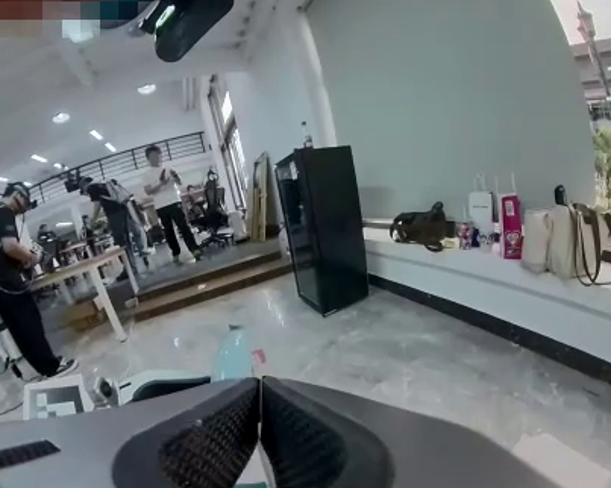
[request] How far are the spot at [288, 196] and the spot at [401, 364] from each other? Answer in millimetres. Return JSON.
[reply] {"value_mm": 1165}
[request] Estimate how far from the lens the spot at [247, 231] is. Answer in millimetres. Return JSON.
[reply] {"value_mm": 3558}
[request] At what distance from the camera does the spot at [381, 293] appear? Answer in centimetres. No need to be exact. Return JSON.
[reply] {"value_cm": 169}
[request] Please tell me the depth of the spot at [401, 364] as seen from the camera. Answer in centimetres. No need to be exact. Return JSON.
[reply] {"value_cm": 99}
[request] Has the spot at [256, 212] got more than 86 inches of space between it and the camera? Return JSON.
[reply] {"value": true}
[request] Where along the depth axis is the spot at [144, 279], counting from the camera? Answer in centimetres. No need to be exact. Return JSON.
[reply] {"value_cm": 255}
